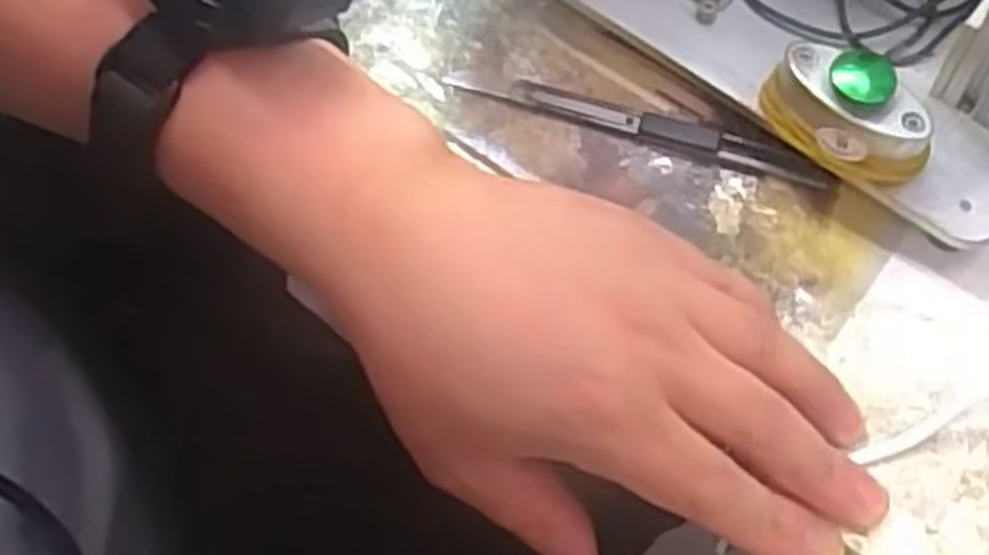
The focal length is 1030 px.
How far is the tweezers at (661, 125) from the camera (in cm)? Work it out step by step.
Opposite edges: (442, 79), (832, 176)
Physical size across the line of sight ≈ 15.7 cm
Size in pixels = sqrt((832 - 442)^2 + (176 - 79)^2) = 402 px
Depth = focal length * physical size / size in pixels = 1030 * 15.7 / 402 = 40.2 cm
